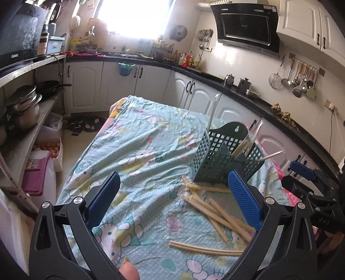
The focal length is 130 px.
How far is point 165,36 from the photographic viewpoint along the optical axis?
5.325 feet

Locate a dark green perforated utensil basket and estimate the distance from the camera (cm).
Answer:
(224, 159), 28.7 cm

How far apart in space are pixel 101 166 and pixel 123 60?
1.281m

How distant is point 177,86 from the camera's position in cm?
145.6

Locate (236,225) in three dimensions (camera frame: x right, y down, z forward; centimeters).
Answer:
(14.5, 20.0, 22.4)

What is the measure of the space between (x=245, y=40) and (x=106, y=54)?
1618mm

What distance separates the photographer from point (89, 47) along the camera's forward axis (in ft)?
3.657

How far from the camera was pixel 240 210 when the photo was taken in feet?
0.890

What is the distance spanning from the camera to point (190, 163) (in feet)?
1.269

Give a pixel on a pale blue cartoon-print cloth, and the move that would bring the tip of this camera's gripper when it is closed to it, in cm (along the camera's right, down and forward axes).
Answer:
(138, 154), offset (-9.1, 1.3, 21.9)

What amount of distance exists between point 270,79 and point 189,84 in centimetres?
87.5

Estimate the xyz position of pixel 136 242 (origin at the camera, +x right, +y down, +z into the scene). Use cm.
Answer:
(-6.2, 18.1, 16.9)

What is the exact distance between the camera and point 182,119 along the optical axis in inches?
24.10

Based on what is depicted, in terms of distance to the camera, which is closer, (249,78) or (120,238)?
(120,238)

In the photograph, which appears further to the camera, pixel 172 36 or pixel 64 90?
pixel 172 36

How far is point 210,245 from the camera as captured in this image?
7.39 inches

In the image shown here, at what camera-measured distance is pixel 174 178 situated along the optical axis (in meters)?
0.318

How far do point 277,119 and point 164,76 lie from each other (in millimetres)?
1322

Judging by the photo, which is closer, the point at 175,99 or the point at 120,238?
the point at 120,238
